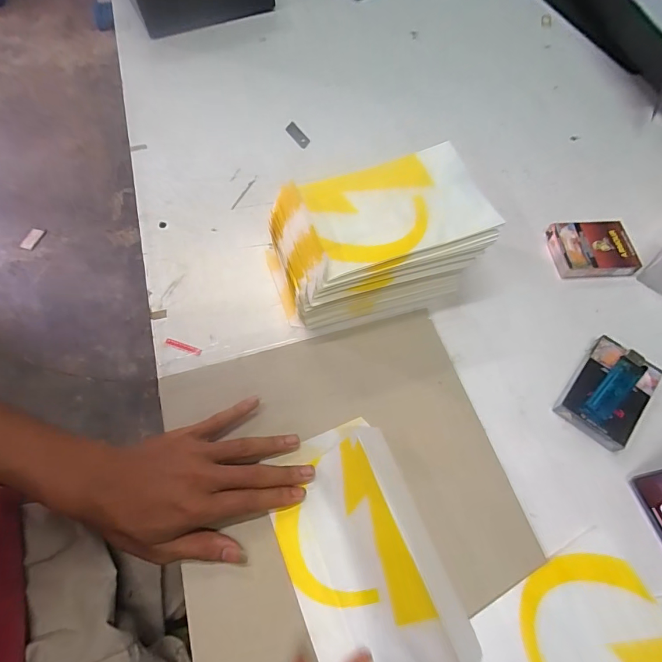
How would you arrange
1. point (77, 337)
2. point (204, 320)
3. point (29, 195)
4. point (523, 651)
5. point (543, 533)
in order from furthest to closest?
point (29, 195), point (77, 337), point (204, 320), point (543, 533), point (523, 651)

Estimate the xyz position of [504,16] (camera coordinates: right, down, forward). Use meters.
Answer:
(0.301, -0.548, 0.704)

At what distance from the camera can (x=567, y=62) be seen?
0.654 metres

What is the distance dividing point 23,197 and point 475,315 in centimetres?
191.1

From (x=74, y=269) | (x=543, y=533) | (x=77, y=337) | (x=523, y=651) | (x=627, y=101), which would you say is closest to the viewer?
(x=523, y=651)

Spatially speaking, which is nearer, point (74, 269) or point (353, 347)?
point (353, 347)

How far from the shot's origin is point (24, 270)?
55.18 inches

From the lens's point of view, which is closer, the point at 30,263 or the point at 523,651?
the point at 523,651

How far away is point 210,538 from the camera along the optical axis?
1.056 feet

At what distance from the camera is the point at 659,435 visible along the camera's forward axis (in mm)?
388

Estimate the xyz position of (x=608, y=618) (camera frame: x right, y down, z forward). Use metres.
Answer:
(0.215, 0.223, 0.314)

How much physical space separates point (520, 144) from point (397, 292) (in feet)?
1.083

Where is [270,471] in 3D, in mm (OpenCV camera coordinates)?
(-52, 119, 345)

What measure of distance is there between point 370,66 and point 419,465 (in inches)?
23.24

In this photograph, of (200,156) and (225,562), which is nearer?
(225,562)

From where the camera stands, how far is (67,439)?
33.7 cm

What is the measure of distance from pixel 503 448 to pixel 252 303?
0.974 feet

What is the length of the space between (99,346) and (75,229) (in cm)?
53.1

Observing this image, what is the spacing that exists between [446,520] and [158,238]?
440mm

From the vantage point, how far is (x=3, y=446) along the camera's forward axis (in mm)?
321

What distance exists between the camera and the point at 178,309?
1.475 ft

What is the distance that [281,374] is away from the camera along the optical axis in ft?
1.341

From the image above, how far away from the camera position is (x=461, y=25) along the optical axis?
69.2 centimetres
